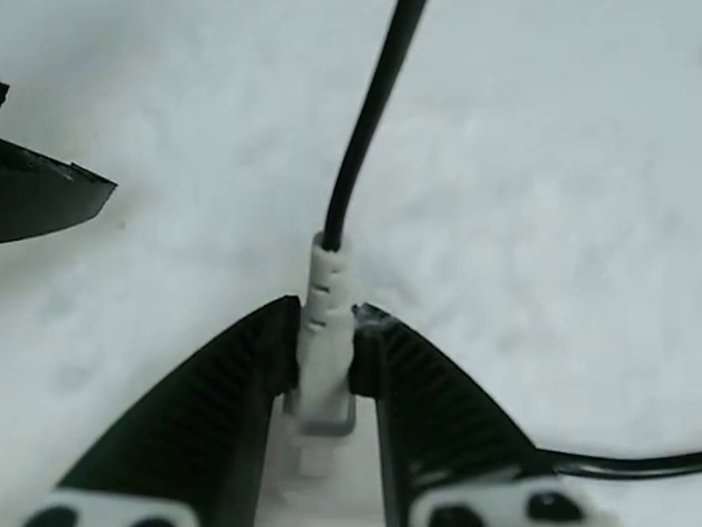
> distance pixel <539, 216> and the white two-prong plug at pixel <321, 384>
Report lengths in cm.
10.9cm.
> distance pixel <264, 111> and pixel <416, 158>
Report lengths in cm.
6.8cm.
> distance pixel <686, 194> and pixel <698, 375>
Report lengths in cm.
6.5cm.
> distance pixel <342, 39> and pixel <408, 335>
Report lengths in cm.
18.8cm.
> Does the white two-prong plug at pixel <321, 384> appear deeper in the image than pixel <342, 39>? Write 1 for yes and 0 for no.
0
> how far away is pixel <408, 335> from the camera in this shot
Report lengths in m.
0.125m.
